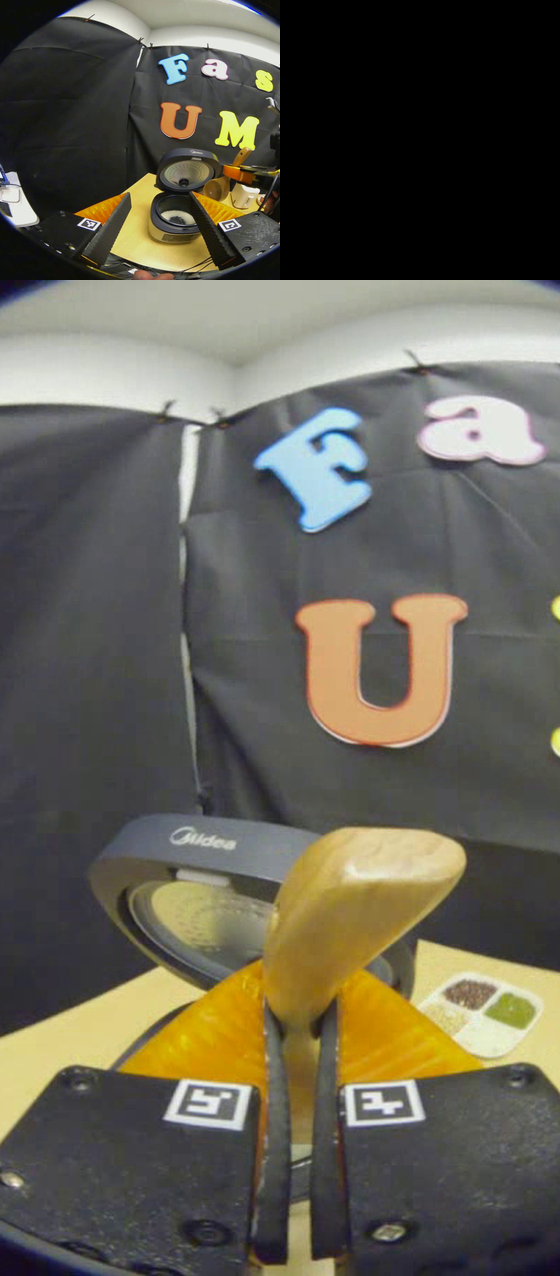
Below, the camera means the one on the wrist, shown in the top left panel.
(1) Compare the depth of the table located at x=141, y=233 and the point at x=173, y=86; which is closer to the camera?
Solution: the table located at x=141, y=233
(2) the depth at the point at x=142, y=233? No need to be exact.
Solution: ~35 cm
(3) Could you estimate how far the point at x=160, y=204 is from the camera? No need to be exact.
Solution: ~41 cm
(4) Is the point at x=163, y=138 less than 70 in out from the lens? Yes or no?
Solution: yes
